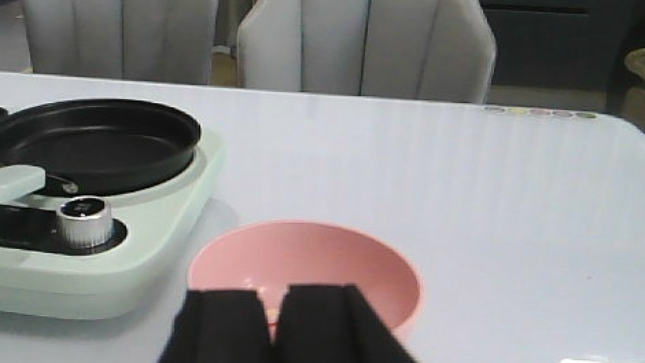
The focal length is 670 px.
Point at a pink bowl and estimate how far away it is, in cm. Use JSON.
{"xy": [265, 257], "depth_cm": 42.9}
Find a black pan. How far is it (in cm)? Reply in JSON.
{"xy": [98, 147], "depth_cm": 55.7}
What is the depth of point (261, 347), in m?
0.098
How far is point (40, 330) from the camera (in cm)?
42.3
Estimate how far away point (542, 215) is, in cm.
60.0
